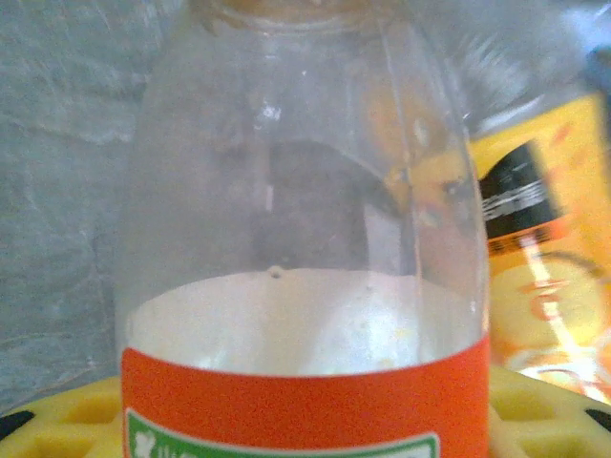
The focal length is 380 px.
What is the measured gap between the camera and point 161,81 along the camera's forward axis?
0.430ft

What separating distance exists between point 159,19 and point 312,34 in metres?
0.06

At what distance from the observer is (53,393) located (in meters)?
0.12

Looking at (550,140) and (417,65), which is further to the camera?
(417,65)

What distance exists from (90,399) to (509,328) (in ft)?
0.34

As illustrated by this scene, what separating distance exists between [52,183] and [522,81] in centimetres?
18.9

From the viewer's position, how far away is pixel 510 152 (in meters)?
0.09

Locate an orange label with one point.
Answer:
[305, 401]

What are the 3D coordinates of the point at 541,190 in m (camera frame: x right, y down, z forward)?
(0.060, -0.010, 0.092)

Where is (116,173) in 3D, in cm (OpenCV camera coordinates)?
(-6.3, -2.0, 12.8)

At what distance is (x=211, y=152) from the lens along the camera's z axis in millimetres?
131

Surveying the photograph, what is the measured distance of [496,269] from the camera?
0.332 ft

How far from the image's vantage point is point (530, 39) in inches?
6.37

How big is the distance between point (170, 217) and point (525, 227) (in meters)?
0.10

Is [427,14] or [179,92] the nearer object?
[179,92]

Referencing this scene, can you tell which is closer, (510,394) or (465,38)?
(510,394)

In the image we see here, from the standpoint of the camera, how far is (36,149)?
4.87 inches

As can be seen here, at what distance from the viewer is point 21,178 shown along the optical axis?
0.402 feet
